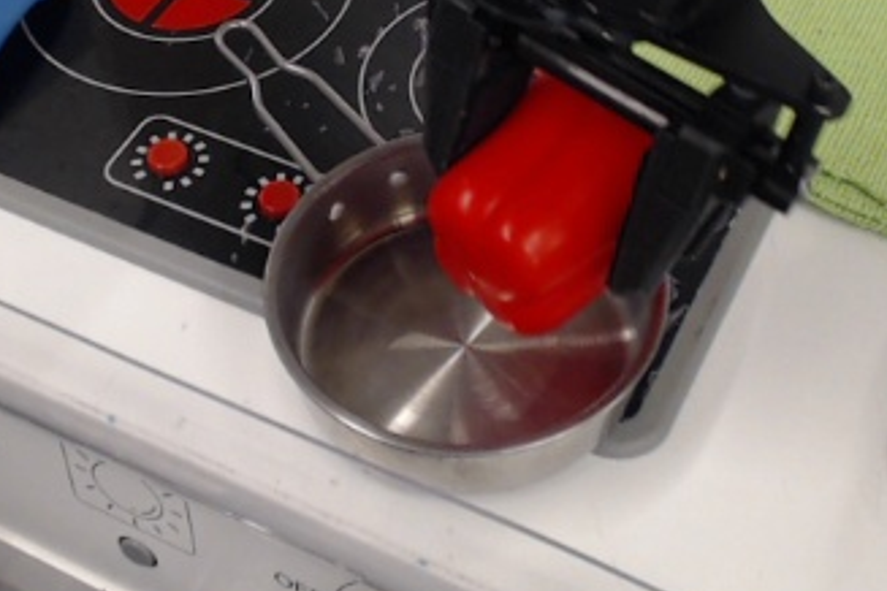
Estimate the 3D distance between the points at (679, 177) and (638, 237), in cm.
2.1
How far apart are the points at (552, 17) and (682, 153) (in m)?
0.046
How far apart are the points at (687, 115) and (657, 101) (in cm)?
0.8
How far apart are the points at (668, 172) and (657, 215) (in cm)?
1.2
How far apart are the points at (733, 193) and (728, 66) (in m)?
0.034
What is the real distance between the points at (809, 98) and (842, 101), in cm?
0.7
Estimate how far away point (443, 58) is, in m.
0.370
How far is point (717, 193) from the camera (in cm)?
34.0
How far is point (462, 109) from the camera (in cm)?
37.4
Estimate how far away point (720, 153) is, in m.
0.333
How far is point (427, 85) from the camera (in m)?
0.377
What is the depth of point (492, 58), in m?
0.373
